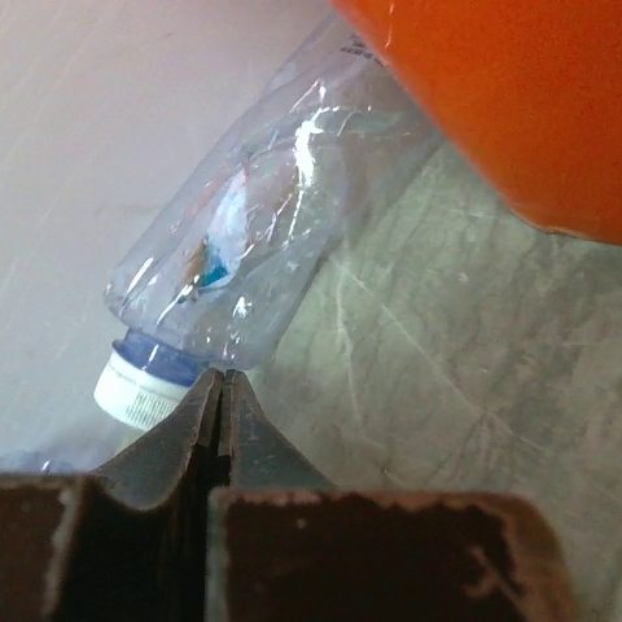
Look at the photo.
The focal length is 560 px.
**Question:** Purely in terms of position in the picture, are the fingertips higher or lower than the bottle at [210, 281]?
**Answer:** lower

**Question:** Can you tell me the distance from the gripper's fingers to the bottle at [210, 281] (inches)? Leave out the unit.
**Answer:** 1.3

